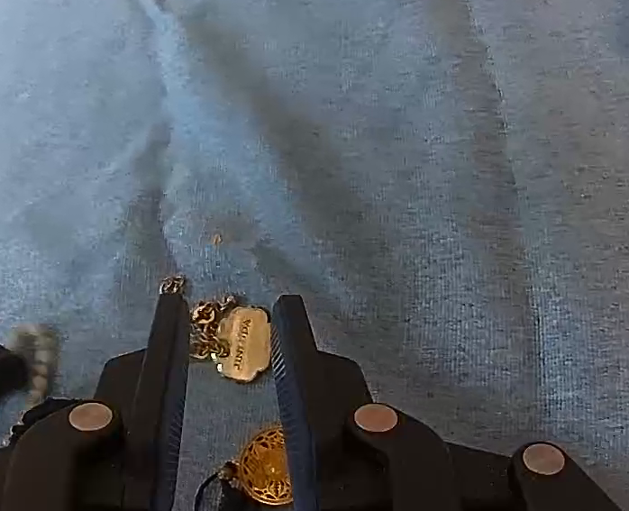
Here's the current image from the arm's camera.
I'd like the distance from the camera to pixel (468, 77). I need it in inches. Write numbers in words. Seven inches.
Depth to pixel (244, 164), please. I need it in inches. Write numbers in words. Eight inches.
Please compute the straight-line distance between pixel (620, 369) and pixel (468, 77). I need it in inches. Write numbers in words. Five inches.
